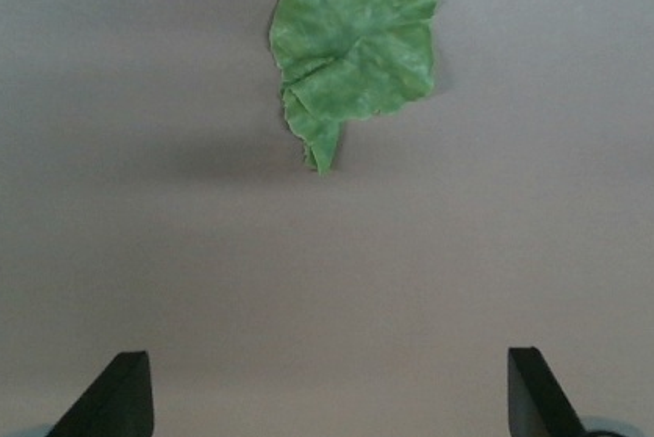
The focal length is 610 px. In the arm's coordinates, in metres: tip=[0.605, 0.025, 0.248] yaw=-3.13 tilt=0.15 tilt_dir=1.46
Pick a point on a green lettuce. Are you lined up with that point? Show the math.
Green lettuce: at (352, 47)
Spot straight below the gripper: (358, 125)
Offset right in the image ~ -0.002 m
Offset up in the image ~ 0.053 m
Image right, in the arm's axes = (cos(yaw), sin(yaw)) = (cos(-3.13), sin(-3.13)) = (-1.000, -0.012)
Image up, in the arm's axes = (-sin(yaw), cos(yaw)) = (0.012, -1.000)
Move = offset right * image right + offset up * image up = -0.002 * (-1.000, -0.012) + 0.053 * (0.012, -1.000) = (0.003, -0.053) m
New position = tip + move = (0.605, 0.025) + (0.003, -0.053) = (0.608, -0.028) m
Distance to move = sqrt(0.003**2 + (-0.053)**2) = 0.053 m
Lined up (within 0.02 m)? 0.053 >= 0.02, so no
